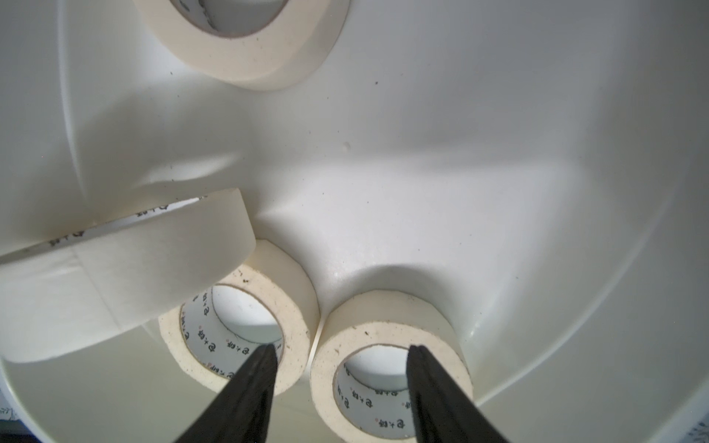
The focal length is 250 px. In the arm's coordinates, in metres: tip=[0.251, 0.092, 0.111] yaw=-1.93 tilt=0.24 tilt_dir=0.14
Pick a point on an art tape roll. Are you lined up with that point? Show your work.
Art tape roll: at (89, 283)
Going straight down, the gripper lands at: (362, 253)
Gap right in the image ≈ -0.104 m
Gap up in the image ≈ 0.023 m (measured parallel to the ground, though from here the point appears below the landing spot)
Image right, in the arm's axes = (cos(yaw), sin(yaw)) = (cos(-1.93), sin(-1.93)) = (-0.352, -0.936)
Image up, in the arm's axes = (-sin(yaw), cos(yaw)) = (0.936, -0.352)
Move = gap right × image right + gap up × image up = -0.104 × (-0.352, -0.936) + 0.023 × (0.936, -0.352) = (0.058, 0.089) m
Target = tip + move = (0.251, 0.092) + (0.058, 0.089) = (0.309, 0.181) m
Distance to move = √(0.058² + 0.089²) = 0.106 m
Lined up (within 0.02 m)? 0.106 ≥ 0.02, so no
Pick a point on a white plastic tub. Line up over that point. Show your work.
White plastic tub: at (478, 168)
Going straight down, the gripper lands at: (362, 253)
Gap right in the image ≈ 0.077 m
Gap up in the image ≈ 0.061 m
Image right, in the arm's axes = (cos(yaw), sin(yaw)) = (cos(-1.93), sin(-1.93)) = (-0.352, -0.936)
Image up, in the arm's axes = (-sin(yaw), cos(yaw)) = (0.936, -0.352)
Move = gap right × image right + gap up × image up = 0.077 × (-0.352, -0.936) + 0.061 × (0.936, -0.352) = (0.030, -0.094) m
Target = tip + move = (0.251, 0.092) + (0.030, -0.094) = (0.281, -0.002) m
Distance to move = √(0.030² + (-0.094)²) = 0.099 m
Lined up already (within 0.02 m)? 0.099 ≥ 0.02, so no
